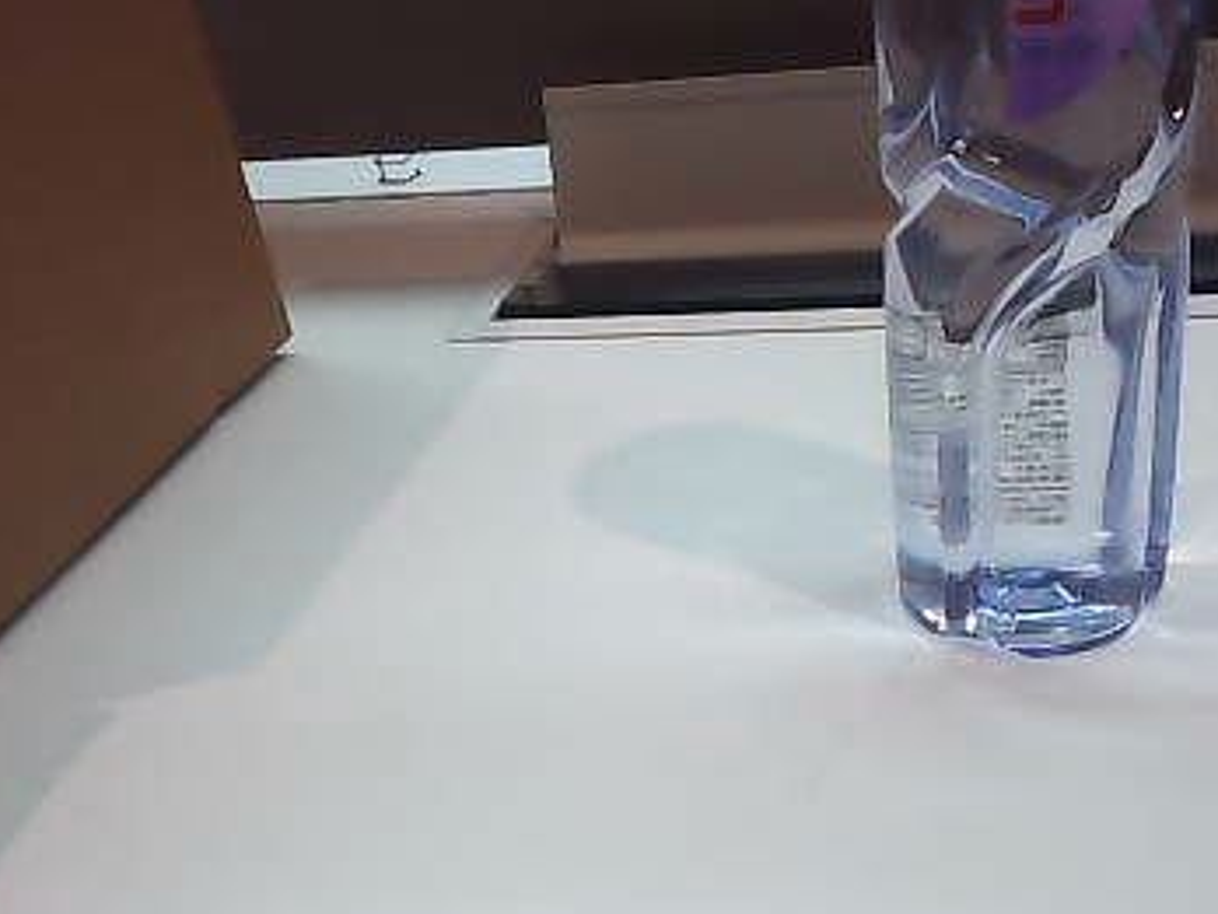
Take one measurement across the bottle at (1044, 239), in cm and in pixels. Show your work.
Actual size ≈ 5.8 cm
Opposite edges: (890, 239), (1184, 239)
Apparent size = 1184 - 890 = 294 px
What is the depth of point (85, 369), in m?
0.45
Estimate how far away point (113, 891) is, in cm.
33.1
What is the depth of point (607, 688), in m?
0.37
